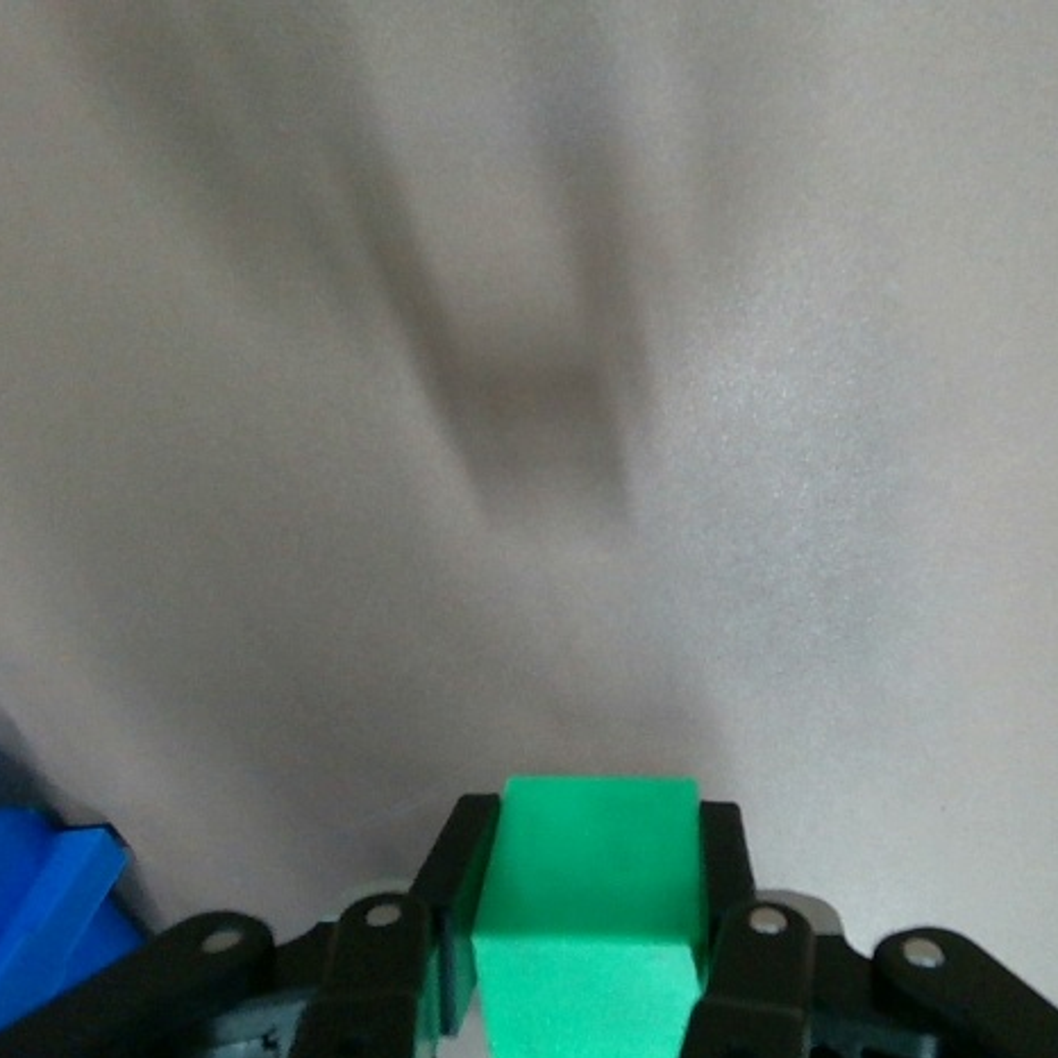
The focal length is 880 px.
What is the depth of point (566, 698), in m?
0.25
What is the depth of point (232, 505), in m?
0.21
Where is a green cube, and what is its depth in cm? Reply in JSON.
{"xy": [586, 952], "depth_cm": 11.9}
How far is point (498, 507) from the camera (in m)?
0.21
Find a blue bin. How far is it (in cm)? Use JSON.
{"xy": [12, 918], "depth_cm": 23.4}
